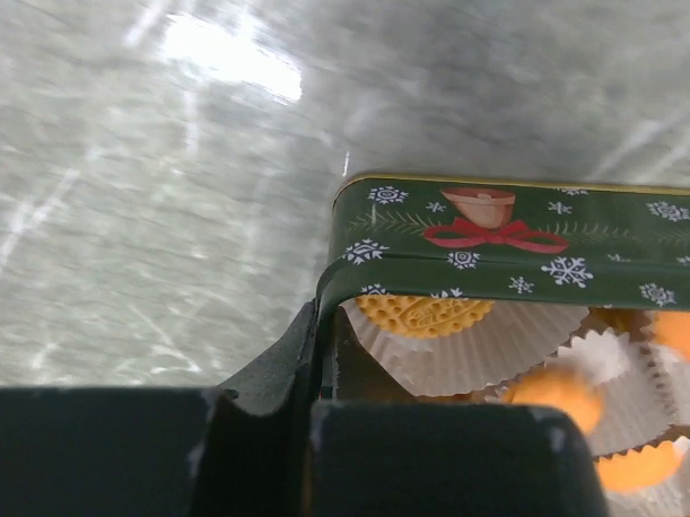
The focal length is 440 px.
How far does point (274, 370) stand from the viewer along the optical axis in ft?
0.290

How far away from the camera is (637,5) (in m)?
0.110

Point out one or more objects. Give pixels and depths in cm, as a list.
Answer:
- round cookie [426,315]: 14.8 cm

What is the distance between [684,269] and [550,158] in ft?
0.155

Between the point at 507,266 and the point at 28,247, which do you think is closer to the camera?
the point at 507,266

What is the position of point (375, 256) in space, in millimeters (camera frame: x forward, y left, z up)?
(112, -8, 0)

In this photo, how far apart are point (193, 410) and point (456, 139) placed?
0.120m

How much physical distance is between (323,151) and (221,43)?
0.135 feet

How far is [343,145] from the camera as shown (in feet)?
0.448

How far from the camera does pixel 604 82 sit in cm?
12.1

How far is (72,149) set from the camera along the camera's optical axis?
14.3 centimetres

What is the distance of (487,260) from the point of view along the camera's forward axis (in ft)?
0.366

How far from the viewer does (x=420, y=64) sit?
12.1 centimetres

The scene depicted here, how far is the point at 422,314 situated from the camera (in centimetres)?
14.8

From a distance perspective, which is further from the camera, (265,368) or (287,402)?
(265,368)

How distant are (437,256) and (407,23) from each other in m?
0.062

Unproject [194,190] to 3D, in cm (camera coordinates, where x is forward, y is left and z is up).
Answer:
(14.9, 5.1, 2.3)
